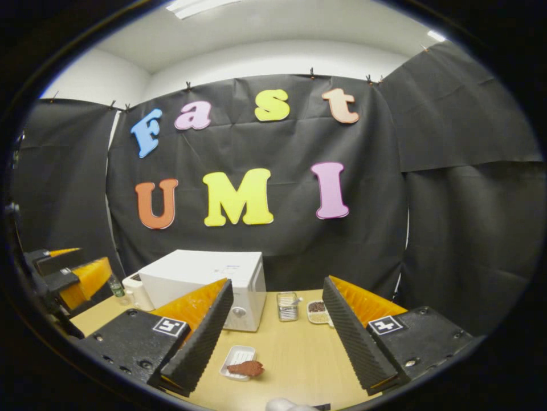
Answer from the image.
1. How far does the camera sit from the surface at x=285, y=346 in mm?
401 mm or so.
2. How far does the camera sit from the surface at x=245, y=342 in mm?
423 mm or so.
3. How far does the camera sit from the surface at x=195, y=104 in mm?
871 mm or so.
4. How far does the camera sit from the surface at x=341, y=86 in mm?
808 mm or so.
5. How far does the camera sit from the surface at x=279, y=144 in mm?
890 mm or so.
